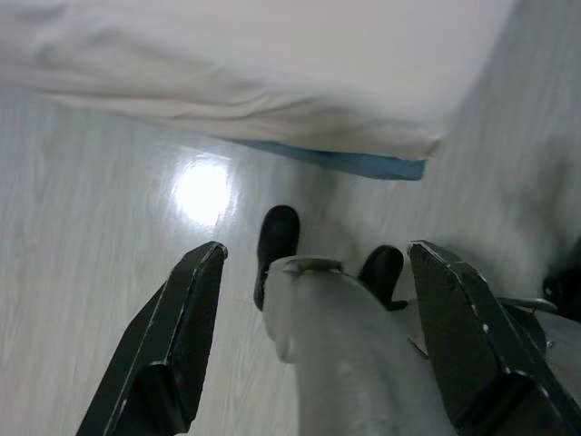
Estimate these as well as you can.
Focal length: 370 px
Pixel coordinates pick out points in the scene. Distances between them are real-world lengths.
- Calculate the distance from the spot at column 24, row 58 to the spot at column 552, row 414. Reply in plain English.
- The estimated distance from the spot at column 552, row 414 to the spot at column 24, row 58 is 38.5cm.
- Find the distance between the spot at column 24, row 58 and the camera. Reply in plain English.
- The spot at column 24, row 58 appears at a camera distance of 29.6cm.
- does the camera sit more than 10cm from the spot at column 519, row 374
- No
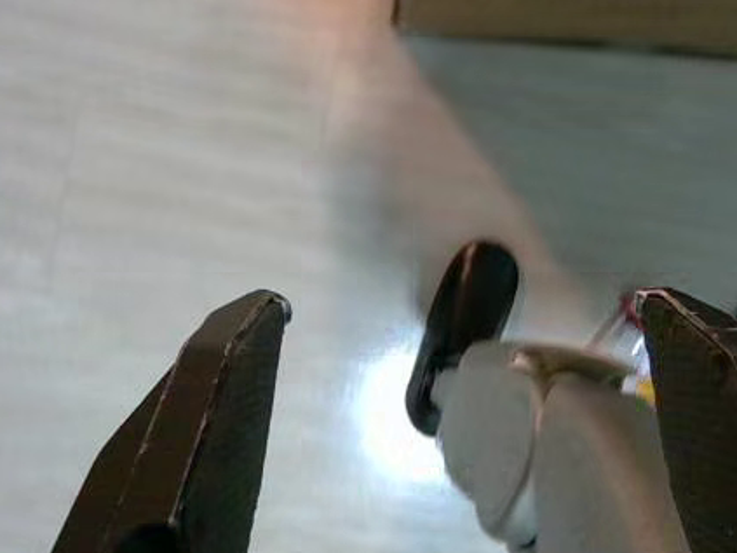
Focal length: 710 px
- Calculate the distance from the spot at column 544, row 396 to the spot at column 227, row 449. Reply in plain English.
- The estimated distance from the spot at column 227, row 449 to the spot at column 544, row 396 is 21.5cm.
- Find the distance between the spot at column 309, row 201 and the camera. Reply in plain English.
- The spot at column 309, row 201 appears at a camera distance of 61.7cm.
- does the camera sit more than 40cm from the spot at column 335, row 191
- Yes
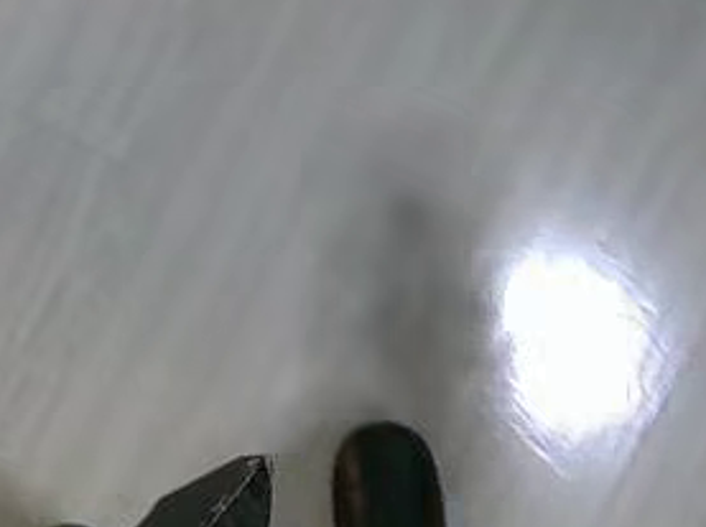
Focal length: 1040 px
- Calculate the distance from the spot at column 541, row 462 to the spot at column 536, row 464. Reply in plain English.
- The estimated distance from the spot at column 536, row 464 to the spot at column 541, row 462 is 0.4cm.
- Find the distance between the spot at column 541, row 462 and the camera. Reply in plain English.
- The spot at column 541, row 462 appears at a camera distance of 63.5cm.
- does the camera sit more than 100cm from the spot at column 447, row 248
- No
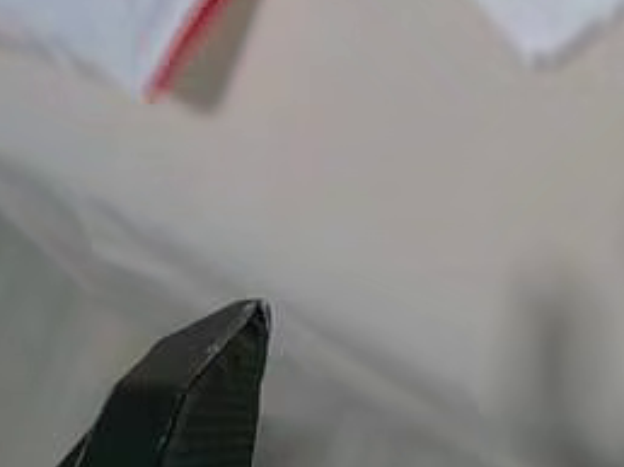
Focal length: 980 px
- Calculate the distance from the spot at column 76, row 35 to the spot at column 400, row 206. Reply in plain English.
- The estimated distance from the spot at column 400, row 206 to the spot at column 76, row 35 is 12.2cm.
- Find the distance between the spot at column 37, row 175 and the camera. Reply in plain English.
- The spot at column 37, row 175 appears at a camera distance of 37.9cm.
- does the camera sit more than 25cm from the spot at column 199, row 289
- Yes
